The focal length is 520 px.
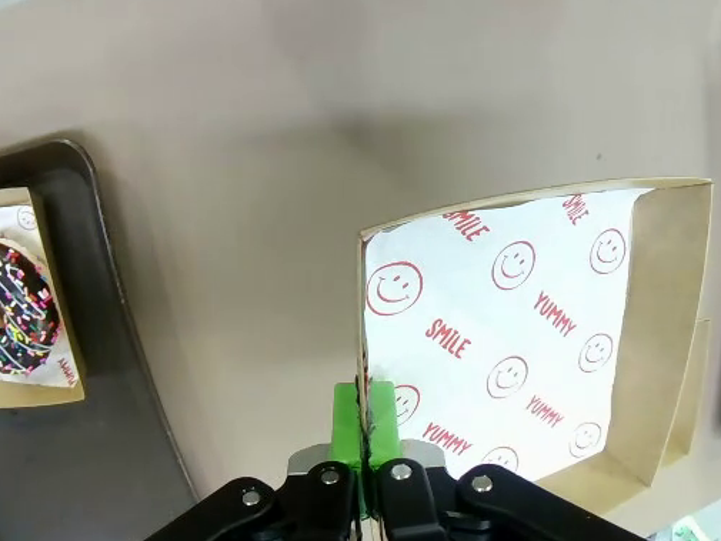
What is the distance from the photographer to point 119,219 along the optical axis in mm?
315

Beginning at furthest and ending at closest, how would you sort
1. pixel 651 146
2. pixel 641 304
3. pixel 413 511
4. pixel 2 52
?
pixel 651 146 → pixel 2 52 → pixel 641 304 → pixel 413 511

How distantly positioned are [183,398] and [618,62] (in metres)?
0.397

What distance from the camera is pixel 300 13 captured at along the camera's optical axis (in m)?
0.292

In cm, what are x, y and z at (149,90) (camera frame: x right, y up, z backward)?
(-13.5, 11.3, -29.5)

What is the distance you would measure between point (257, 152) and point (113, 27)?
0.425 feet

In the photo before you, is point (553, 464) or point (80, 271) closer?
point (553, 464)

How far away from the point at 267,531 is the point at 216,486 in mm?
324

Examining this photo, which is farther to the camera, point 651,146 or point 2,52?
point 651,146

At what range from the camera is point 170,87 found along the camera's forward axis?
11.67 inches

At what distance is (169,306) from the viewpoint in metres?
0.334

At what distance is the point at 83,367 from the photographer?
1.060 ft

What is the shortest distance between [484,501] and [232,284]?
268 mm

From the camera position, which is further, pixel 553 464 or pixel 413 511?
pixel 553 464

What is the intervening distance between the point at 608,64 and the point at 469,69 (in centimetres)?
10.7

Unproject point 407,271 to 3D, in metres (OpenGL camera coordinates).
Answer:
(0.014, 0.000, -0.152)

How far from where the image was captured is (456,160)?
326 mm

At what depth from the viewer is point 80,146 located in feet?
0.896

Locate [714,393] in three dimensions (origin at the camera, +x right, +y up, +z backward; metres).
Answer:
(0.341, -0.122, -0.409)

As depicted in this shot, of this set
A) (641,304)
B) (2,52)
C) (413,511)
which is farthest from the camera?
(2,52)

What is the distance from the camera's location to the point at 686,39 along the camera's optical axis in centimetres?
31.4

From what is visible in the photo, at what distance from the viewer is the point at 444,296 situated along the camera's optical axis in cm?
15.9

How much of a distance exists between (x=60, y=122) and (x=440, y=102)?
25.1cm
